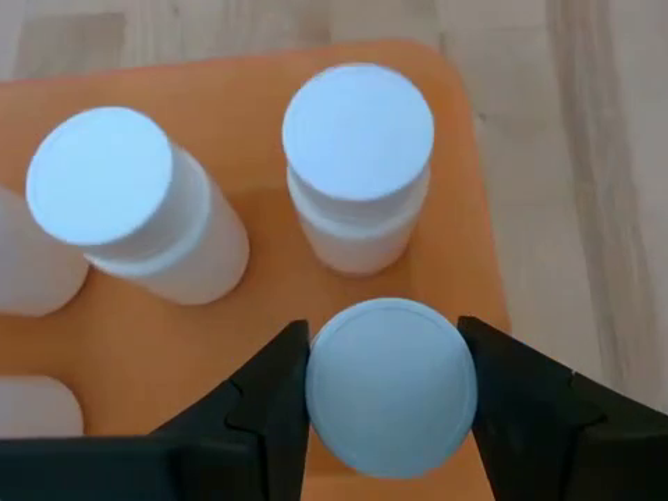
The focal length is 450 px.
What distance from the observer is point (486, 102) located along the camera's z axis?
18.2 cm

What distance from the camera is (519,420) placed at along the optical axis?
73 millimetres

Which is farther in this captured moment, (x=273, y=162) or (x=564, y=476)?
(x=273, y=162)

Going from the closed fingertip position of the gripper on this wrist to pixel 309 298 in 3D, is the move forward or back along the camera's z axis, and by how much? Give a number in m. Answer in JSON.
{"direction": "forward", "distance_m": 0.055}

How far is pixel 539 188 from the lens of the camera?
0.561 feet

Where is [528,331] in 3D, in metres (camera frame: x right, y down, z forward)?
(0.069, 0.029, 0.158)

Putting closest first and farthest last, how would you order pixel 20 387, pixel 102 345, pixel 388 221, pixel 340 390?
pixel 340 390, pixel 388 221, pixel 20 387, pixel 102 345

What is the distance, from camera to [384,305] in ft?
0.294

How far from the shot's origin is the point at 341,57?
0.188m

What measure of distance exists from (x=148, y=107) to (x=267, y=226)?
0.071 m

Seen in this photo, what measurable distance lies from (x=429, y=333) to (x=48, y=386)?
0.436 ft

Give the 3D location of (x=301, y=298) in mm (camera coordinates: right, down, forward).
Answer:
(-12, 18, 165)

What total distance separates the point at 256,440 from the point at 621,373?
0.144 meters

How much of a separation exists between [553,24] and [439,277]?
0.402 ft

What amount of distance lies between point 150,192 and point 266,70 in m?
0.106

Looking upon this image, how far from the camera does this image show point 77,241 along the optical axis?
0.321ft

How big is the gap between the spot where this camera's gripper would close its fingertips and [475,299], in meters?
0.065

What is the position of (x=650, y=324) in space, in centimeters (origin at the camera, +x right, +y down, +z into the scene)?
(11.1, 2.6, 15.6)

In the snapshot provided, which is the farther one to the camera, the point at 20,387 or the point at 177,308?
the point at 177,308

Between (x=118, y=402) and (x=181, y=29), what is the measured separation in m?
0.158

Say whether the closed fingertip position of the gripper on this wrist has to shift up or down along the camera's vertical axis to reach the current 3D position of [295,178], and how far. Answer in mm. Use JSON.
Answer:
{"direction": "up", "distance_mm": 37}

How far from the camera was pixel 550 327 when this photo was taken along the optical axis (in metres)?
0.157

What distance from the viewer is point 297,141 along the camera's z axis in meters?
0.102

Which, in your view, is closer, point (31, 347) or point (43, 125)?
point (31, 347)

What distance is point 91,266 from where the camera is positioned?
0.172m

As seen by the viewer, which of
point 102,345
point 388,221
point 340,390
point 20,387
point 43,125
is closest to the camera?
point 340,390

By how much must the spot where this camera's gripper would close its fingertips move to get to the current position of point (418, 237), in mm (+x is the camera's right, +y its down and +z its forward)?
(20, -25, 59)
